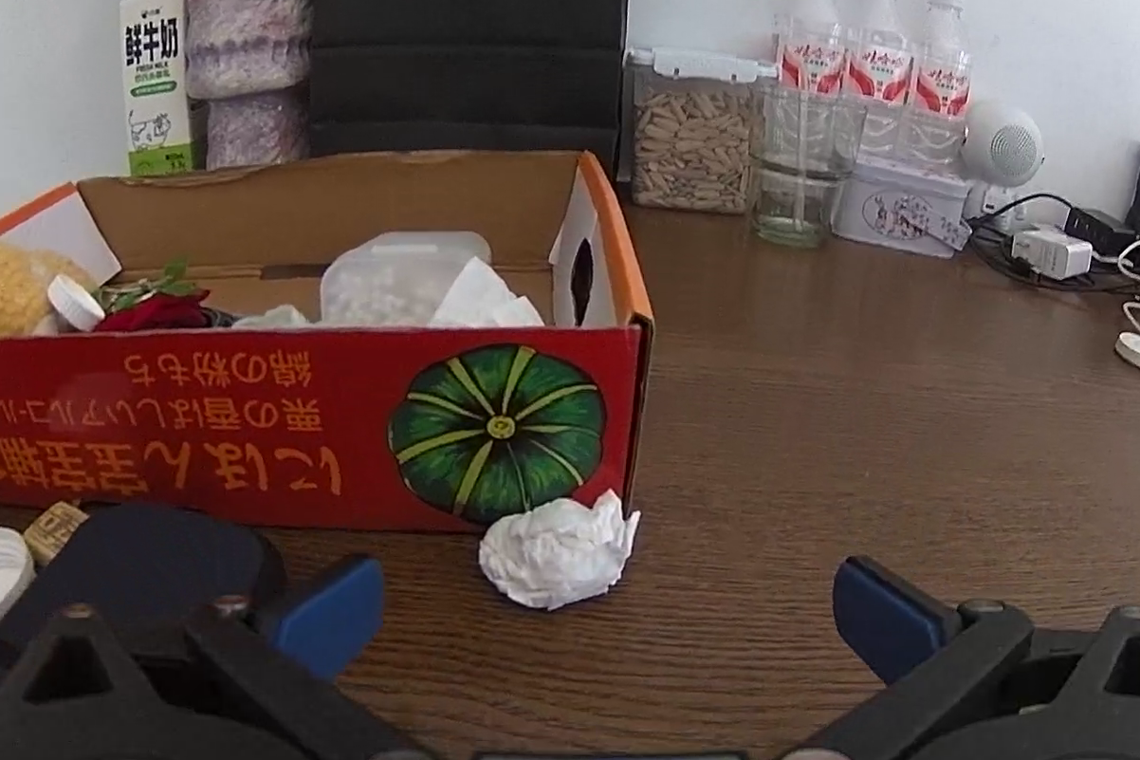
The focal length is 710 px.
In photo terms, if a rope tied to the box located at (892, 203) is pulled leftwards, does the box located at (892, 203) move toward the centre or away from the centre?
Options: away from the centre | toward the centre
toward the centre
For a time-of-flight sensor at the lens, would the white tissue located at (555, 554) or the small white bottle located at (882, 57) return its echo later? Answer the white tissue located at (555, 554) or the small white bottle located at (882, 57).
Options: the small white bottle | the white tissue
the small white bottle
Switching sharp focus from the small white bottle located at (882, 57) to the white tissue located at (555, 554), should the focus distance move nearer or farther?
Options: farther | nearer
nearer
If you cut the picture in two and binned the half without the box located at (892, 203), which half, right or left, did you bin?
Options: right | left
left
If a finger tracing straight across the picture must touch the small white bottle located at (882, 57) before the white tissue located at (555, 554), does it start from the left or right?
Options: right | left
right
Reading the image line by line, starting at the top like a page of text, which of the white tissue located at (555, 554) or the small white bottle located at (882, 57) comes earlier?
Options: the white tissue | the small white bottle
the small white bottle
